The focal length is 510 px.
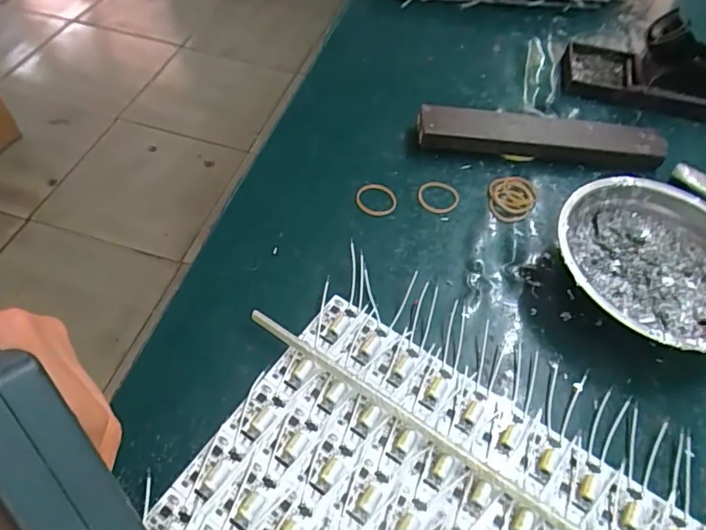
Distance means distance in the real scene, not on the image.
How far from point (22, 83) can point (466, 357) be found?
194.9 centimetres

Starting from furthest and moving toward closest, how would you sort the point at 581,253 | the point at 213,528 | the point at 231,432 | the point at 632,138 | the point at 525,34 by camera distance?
1. the point at 525,34
2. the point at 632,138
3. the point at 581,253
4. the point at 231,432
5. the point at 213,528

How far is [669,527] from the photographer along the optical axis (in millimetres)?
255

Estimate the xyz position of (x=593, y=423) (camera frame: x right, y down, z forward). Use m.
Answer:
(0.134, 0.088, 0.285)

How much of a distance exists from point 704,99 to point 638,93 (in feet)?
0.188

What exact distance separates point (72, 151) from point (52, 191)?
0.461 feet

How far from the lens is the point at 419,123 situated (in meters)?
0.406

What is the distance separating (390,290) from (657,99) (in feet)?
1.081

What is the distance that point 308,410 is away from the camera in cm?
27.8

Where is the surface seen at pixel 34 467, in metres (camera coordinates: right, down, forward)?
(-0.088, 0.056, 0.141)

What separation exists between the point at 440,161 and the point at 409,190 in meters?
0.038

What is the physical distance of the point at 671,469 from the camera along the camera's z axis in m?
0.273

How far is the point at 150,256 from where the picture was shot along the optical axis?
1.175 metres

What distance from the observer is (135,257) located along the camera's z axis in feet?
3.888

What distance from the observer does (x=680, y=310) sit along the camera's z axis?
32.3 centimetres

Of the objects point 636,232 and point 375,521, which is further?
point 636,232

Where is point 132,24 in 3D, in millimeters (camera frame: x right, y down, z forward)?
(-779, -848, 1797)

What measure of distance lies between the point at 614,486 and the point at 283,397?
18.0 centimetres

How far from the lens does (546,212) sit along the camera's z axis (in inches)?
14.89

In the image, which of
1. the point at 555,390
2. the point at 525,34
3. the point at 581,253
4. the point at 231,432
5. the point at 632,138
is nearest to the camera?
the point at 231,432

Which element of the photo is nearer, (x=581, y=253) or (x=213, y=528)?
(x=213, y=528)

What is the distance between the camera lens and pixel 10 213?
120.0 cm

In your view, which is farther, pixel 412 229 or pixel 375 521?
pixel 412 229
